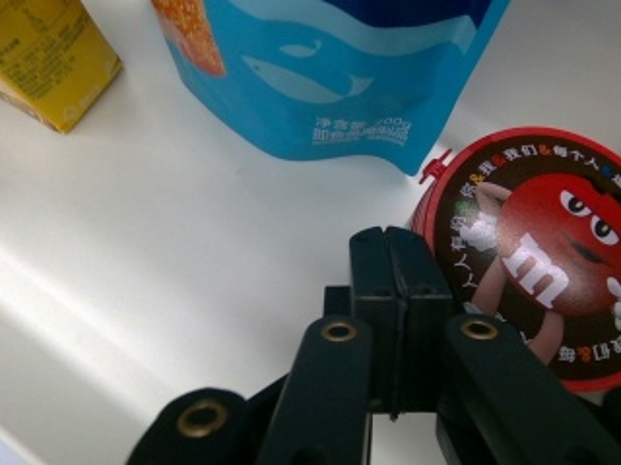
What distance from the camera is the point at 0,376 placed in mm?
153

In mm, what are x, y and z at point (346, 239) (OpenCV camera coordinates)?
(15, 3, 174)

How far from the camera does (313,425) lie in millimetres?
51

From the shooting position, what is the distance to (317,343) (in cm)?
6.8

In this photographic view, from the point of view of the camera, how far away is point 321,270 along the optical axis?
0.559 feet

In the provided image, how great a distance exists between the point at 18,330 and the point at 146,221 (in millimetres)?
58

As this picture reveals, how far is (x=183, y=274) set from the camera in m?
0.170

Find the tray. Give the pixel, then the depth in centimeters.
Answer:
(134, 241), 17.4 centimeters

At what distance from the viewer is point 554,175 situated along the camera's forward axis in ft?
0.323

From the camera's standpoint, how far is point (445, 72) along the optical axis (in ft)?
0.389

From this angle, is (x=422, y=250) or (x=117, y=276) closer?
(x=422, y=250)

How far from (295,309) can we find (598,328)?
102mm

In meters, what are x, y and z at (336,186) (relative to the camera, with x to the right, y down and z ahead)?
(0.012, -0.019, 0.181)

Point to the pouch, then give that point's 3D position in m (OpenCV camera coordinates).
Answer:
[346, 66], at (0.010, -0.047, 0.120)

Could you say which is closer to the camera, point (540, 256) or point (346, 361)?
point (346, 361)

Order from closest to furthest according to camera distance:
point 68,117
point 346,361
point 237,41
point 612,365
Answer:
point 346,361
point 612,365
point 237,41
point 68,117

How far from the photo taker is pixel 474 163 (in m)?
0.100

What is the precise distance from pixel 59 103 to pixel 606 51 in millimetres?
200

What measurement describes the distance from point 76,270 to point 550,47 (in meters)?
0.194
